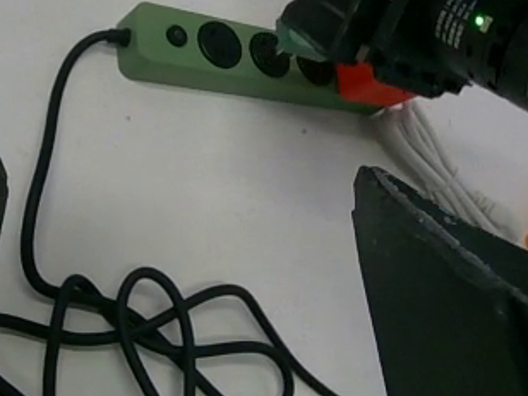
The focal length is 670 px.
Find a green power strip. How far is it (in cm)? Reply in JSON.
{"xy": [186, 50], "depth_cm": 45.4}
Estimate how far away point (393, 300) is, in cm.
11.8
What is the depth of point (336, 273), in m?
0.492
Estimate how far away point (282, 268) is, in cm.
46.6
